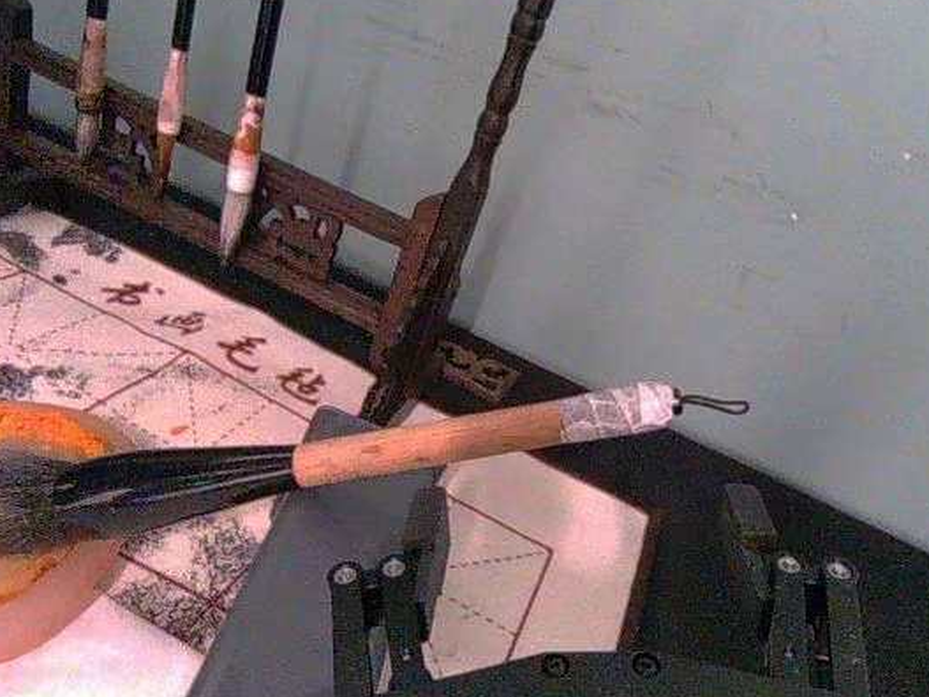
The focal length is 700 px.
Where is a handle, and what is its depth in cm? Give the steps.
Pixel: (635, 410)
Opposite edges: (294, 469), (674, 402)
Apparent span = √((674 - 294)² + (469 - 402)²) = 386 px
True span ≈ 11.6 cm
Depth = focal length · true span / apparent span = 700 · 11.6 / 386 = 21.0 cm
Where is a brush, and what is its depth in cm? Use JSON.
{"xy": [244, 164], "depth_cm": 30.4}
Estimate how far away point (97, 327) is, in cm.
33.6
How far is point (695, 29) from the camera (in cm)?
36.5
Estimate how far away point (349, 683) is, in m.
0.115
